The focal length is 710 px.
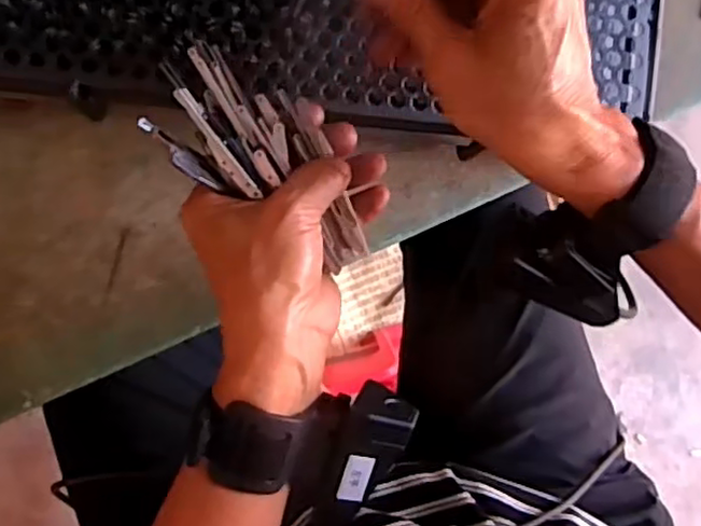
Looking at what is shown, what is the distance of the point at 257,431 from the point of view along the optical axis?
29.6cm

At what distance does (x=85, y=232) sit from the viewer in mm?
420

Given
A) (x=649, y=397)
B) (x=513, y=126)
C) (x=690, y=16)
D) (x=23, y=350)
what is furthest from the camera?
(x=649, y=397)

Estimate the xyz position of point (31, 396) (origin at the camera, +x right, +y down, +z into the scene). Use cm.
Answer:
(-18.4, 7.7, 41.2)

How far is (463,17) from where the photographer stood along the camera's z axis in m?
0.29

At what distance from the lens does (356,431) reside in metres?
0.31

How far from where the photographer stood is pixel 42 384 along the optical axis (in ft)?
1.36

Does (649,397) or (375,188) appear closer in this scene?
(375,188)

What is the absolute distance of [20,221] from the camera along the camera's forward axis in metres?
0.41

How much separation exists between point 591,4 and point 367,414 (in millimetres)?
251

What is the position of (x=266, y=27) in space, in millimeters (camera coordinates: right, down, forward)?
(-43, -119, 361)

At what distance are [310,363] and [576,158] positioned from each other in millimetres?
141

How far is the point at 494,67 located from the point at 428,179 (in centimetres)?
17.8

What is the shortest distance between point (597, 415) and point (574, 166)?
0.29 m

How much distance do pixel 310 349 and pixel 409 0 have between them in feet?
0.50

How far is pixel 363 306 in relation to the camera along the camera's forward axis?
3.379 ft

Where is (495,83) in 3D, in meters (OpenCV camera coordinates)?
(0.056, -0.069, 0.271)

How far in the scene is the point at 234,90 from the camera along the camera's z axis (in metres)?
0.33

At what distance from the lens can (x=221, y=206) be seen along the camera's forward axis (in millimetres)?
317

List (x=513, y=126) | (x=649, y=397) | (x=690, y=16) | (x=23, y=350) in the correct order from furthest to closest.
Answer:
(x=649, y=397), (x=690, y=16), (x=23, y=350), (x=513, y=126)

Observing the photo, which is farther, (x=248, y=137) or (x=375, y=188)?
(x=375, y=188)

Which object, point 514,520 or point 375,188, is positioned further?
point 514,520

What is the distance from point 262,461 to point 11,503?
32.18 inches
